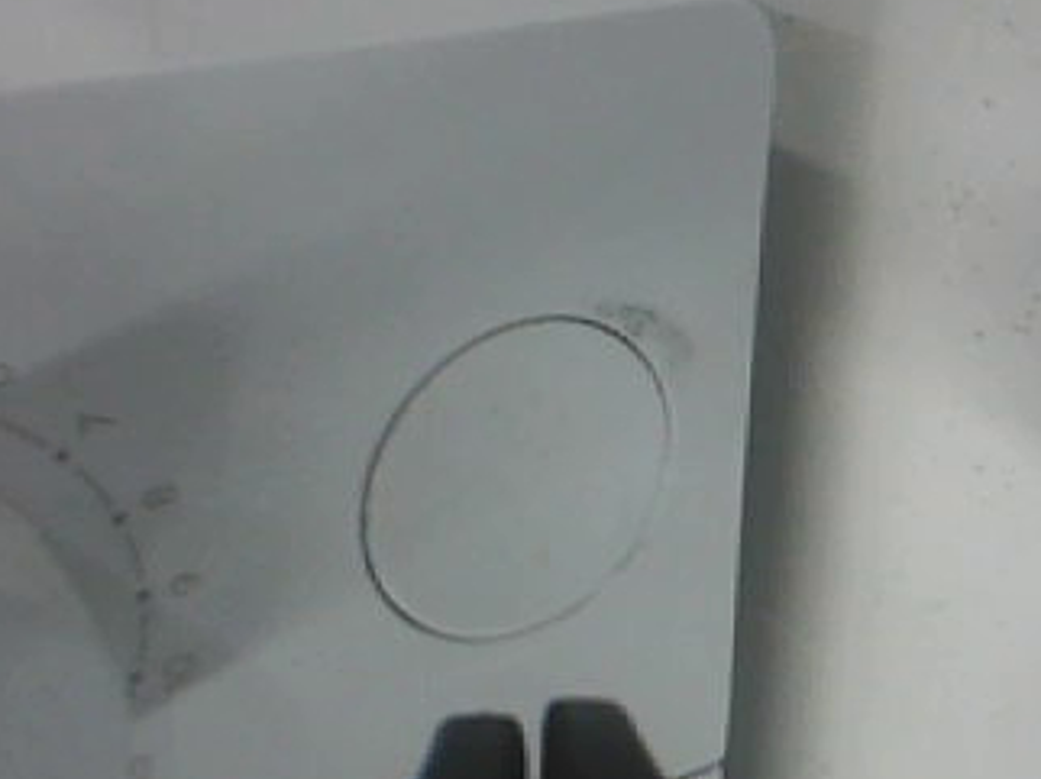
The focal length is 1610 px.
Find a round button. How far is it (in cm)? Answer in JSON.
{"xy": [515, 476], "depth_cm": 15.2}
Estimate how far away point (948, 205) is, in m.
0.155
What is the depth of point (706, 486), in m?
0.163
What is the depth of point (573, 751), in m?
0.111
